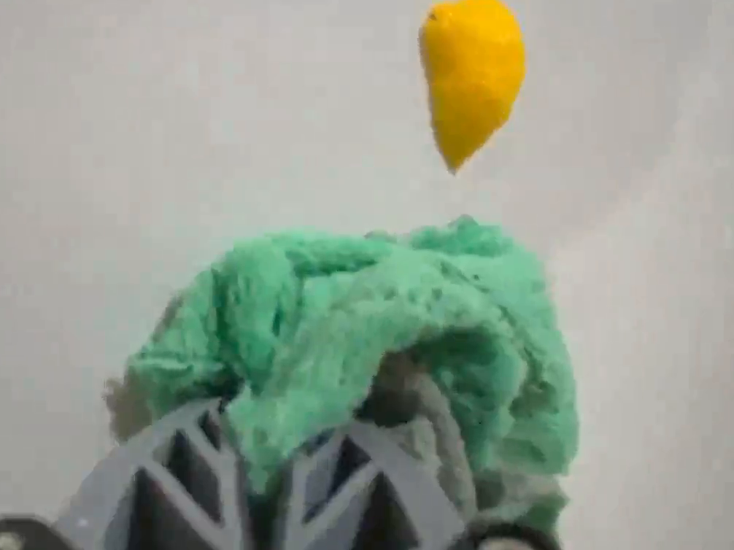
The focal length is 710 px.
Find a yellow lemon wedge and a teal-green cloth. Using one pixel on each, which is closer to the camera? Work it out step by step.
Yellow lemon wedge: pixel (471, 45), depth ≈ 15.4 cm
Teal-green cloth: pixel (290, 327), depth ≈ 11.0 cm
Comparison: 11.0 < 15.4
Closer to the camera: teal-green cloth
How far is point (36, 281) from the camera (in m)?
0.100
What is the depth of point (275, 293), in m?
0.111
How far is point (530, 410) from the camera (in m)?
0.118
